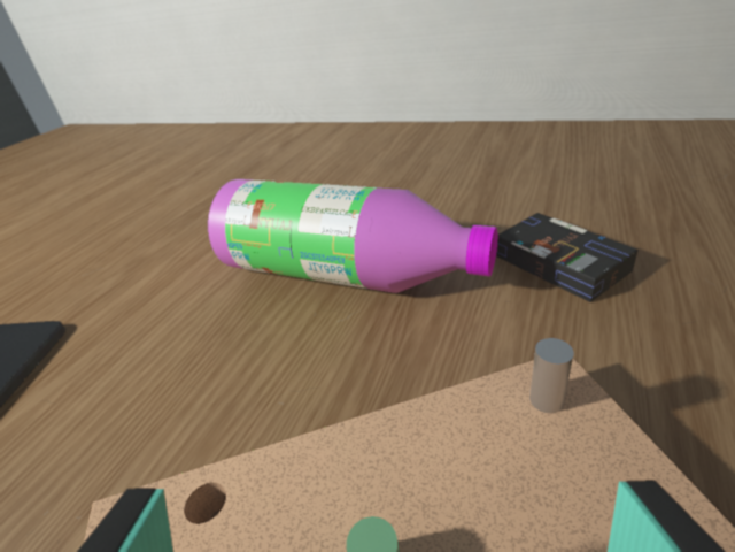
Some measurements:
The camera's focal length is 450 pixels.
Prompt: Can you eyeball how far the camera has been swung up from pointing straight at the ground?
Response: 55°

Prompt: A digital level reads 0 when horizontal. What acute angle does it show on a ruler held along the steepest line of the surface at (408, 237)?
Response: 56°

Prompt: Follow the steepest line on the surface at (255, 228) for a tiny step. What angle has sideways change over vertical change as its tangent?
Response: 30°

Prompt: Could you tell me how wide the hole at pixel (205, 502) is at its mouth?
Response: 0.017 m

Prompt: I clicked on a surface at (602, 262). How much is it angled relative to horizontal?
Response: 0°

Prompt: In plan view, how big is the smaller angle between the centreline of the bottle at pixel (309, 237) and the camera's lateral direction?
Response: 23°

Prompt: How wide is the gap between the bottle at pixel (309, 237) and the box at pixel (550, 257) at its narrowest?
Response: 0.026 m

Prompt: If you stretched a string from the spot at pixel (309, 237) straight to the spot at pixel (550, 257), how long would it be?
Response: 0.153 m

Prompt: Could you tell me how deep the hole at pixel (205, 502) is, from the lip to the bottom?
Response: 0.020 m

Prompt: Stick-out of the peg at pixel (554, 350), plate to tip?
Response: 0.030 m

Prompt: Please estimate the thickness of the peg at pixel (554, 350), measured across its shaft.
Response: 0.014 m

